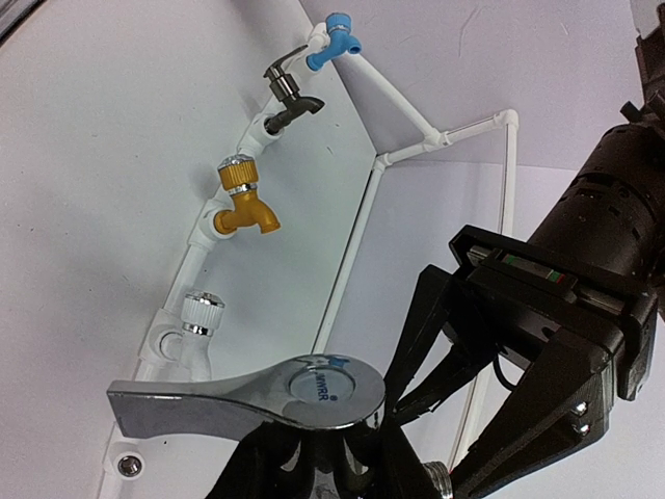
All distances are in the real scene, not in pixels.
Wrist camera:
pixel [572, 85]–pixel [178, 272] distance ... 0.730 metres
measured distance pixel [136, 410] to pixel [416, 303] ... 0.127 metres
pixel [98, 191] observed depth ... 0.309 metres
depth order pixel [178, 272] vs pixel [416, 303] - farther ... pixel [178, 272]
